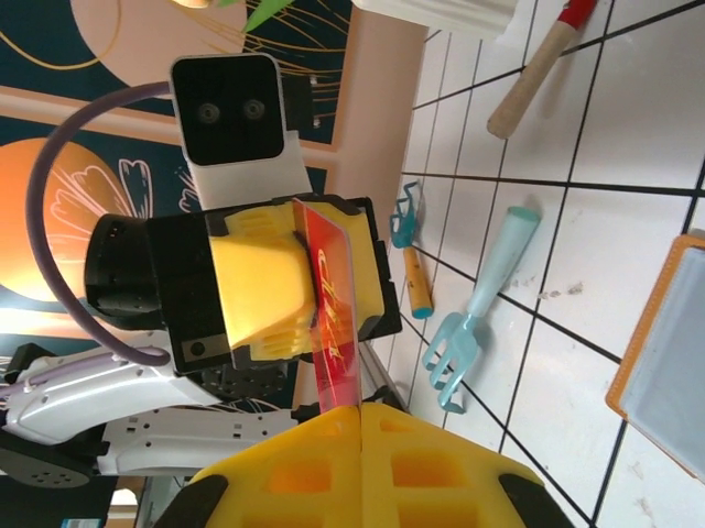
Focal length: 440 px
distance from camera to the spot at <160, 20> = 66 cm.
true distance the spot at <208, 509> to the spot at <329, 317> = 5 cm.
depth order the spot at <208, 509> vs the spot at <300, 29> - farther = The spot at <300, 29>.
